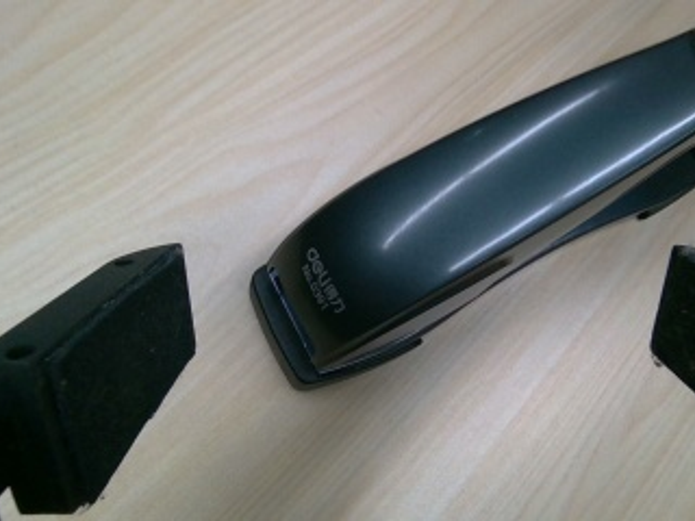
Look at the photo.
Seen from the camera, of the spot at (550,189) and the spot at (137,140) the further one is the spot at (137,140).
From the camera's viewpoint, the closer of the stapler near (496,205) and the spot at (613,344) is the stapler near (496,205).
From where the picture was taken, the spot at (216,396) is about 17cm away.
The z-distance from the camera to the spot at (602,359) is 19cm.
